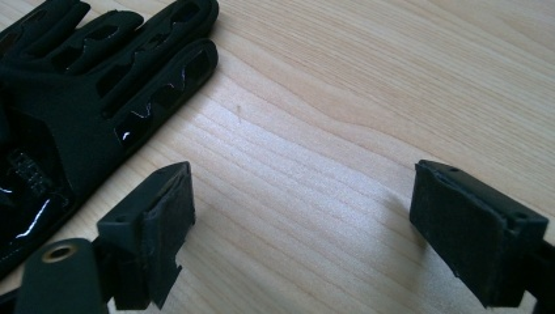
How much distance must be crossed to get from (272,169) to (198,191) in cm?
3.0

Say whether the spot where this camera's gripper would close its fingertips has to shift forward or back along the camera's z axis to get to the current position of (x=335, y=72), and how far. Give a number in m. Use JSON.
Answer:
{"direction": "forward", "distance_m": 0.025}

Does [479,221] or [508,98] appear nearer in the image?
[479,221]

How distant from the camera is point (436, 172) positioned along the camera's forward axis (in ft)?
0.26

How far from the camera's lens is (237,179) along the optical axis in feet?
0.36

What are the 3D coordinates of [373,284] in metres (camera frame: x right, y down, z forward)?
(0.032, 0.041, 0.092)

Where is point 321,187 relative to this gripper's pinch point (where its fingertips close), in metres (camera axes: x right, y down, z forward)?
(0.008, 0.003, -0.004)

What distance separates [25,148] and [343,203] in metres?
0.12

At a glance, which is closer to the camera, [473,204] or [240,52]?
[473,204]

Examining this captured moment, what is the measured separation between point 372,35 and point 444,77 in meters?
0.04

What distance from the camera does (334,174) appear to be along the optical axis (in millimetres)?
111

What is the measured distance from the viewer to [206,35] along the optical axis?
0.15 m

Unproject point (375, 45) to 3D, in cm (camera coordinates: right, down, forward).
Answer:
(5.1, -5.9, 14.7)

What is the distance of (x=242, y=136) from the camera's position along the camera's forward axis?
12.0 centimetres

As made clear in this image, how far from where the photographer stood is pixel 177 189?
0.256 ft

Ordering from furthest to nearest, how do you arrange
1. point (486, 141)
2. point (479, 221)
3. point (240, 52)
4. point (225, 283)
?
point (240, 52)
point (486, 141)
point (225, 283)
point (479, 221)

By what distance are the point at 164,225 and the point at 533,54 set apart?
190 mm

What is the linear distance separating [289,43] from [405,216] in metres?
0.10

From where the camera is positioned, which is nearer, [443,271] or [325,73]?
[443,271]

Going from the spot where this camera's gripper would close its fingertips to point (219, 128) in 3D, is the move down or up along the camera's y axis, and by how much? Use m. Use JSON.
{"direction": "up", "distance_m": 0.021}

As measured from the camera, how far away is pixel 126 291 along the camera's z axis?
6.2 centimetres

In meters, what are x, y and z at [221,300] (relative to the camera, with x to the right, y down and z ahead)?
(-0.017, 0.045, 0.090)

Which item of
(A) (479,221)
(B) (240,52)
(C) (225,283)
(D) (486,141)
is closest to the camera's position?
(A) (479,221)

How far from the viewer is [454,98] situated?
5.13 inches

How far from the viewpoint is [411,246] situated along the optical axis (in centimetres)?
9.8

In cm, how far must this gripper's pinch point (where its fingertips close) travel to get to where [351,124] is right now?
3.4

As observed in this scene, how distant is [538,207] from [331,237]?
0.08 m
